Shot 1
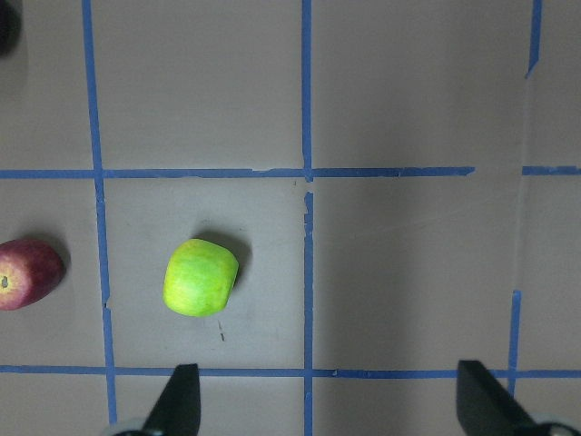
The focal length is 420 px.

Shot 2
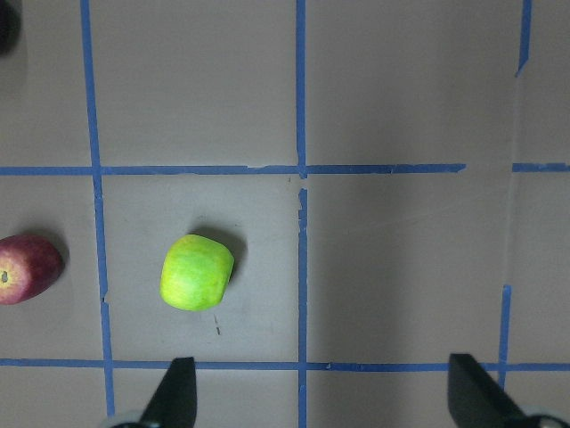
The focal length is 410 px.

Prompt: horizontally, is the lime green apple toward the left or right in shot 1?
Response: left

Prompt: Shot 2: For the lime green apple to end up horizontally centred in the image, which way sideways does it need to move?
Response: right

